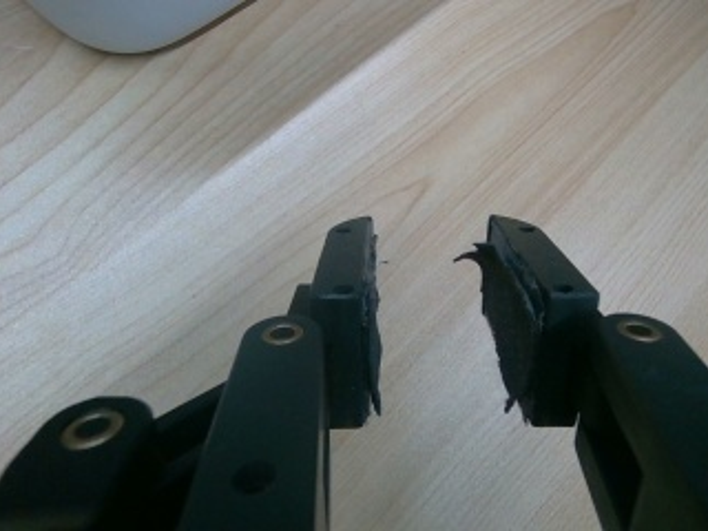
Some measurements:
The camera's distance to the spot at pixel (x=45, y=337) is greater than its distance to the spot at pixel (x=315, y=348) by 7.3cm.
Of the spot at pixel (x=350, y=65) and the spot at pixel (x=386, y=377), the one with the larger depth is the spot at pixel (x=350, y=65).
The camera sees the spot at pixel (x=602, y=94) at a depth of 19.5cm.
The distance between the camera and the spot at pixel (x=49, y=372) comes out to 14.3cm.
The spot at pixel (x=335, y=467) sits 14.5cm from the camera.
